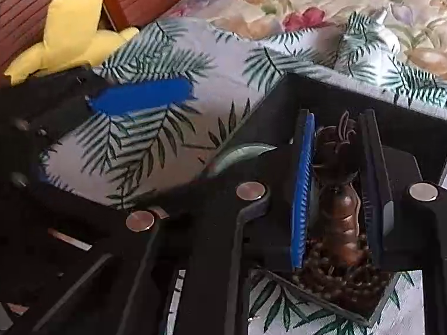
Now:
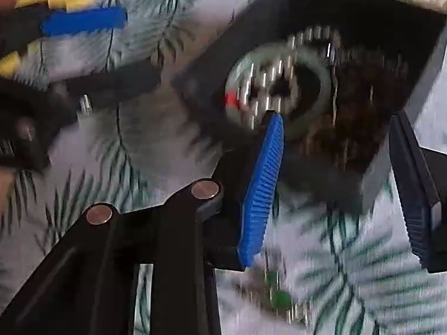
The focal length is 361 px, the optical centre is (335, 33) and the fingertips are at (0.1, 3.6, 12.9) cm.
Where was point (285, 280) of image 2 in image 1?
out of view
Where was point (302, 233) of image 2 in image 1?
out of view
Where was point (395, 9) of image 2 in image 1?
[403, 116]
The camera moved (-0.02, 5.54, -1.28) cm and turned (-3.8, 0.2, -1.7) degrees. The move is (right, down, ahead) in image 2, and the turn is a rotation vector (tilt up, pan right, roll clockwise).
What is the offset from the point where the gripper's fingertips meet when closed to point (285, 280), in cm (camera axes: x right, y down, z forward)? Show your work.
Same point in image 1: out of view, so can't triangulate
Depth ≈ 15.6 cm
Right of the camera ≈ -2.7 cm
Down from the camera ≈ 13.0 cm
Offset = (right, down, depth) - fingertips = (-2.7, 13.0, 15.6) - (0.1, 3.6, 12.9) = (-2.8, 9.4, 2.7) cm
If I closed now, would that point be between the fingertips? no
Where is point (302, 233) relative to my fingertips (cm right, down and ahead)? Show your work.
Same point in image 1: out of view, so can't triangulate
Depth ≈ 17.6 cm
Right of the camera ≈ -1.8 cm
Down from the camera ≈ 11.0 cm
Offset = (right, down, depth) - fingertips = (-1.8, 11.0, 17.6) - (0.1, 3.6, 12.9) = (-1.9, 7.4, 4.7) cm
If I closed now, would that point be between the fingertips? no
